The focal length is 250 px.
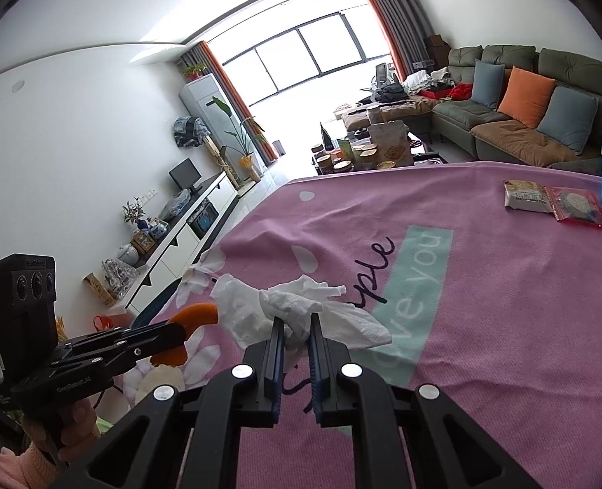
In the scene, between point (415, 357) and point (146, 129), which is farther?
point (146, 129)

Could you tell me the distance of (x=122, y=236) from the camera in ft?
5.73

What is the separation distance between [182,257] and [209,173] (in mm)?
1567

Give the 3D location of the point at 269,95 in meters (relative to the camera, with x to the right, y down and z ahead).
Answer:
(-0.586, -2.928, 4.314)

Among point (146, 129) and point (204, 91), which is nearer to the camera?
point (146, 129)

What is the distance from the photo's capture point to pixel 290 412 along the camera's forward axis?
14.3 centimetres

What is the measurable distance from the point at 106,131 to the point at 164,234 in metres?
1.26

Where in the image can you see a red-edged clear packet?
(580,205)

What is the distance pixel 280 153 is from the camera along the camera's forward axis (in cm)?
398.7

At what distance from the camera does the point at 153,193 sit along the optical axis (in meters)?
2.19

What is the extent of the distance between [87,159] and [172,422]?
242.7 centimetres

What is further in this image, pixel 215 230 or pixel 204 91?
pixel 204 91

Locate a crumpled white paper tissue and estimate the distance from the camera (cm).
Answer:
(292, 310), 10.9 cm

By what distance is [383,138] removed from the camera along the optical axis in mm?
983

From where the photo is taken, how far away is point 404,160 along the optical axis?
989 millimetres

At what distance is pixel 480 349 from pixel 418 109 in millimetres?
2368

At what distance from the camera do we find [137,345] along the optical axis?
0.455ft

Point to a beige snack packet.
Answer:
[527, 197]

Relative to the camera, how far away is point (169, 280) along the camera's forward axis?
1.75 meters

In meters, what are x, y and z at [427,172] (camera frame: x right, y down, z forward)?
(0.167, -0.097, 0.295)
